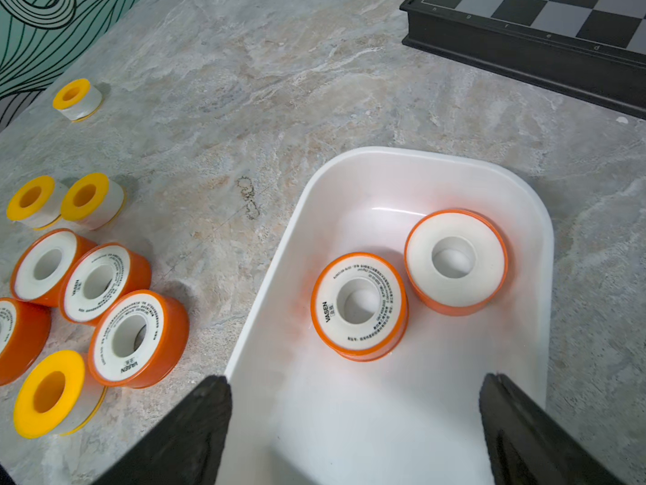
distance the orange-rimmed spool at (132, 361) to the chessboard at (643, 30):
49 cm
the orange-rimmed spool at (132, 361) grasp width:
8 cm
